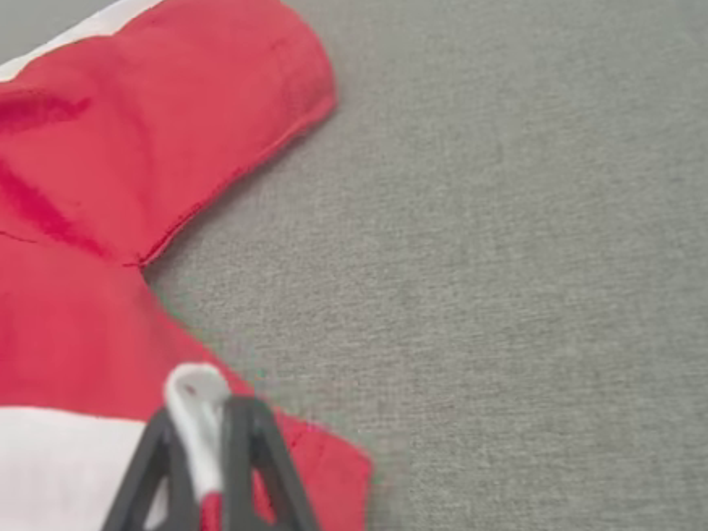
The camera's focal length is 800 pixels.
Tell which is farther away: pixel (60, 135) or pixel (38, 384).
pixel (60, 135)
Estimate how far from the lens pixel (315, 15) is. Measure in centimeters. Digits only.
36.9
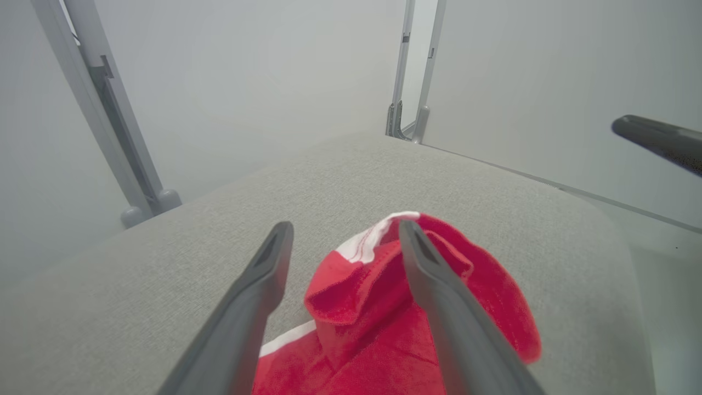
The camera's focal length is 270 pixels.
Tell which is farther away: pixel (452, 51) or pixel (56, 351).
pixel (452, 51)
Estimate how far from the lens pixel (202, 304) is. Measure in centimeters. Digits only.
20.8
